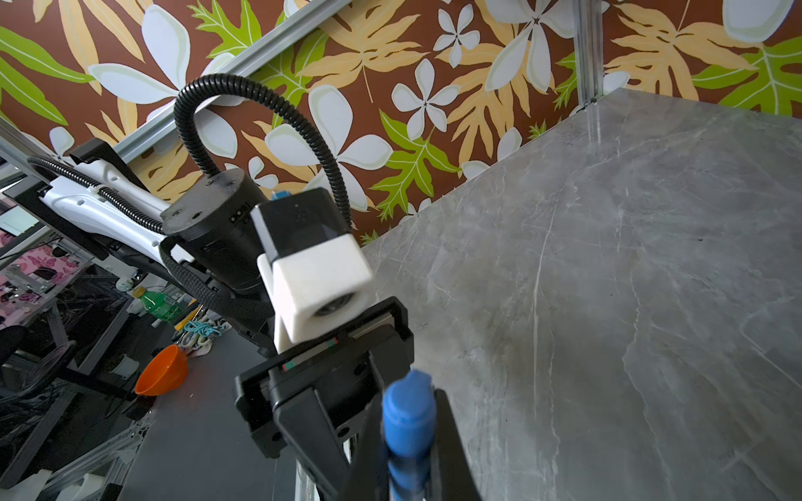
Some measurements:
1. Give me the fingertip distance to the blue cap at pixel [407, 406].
3.3 cm
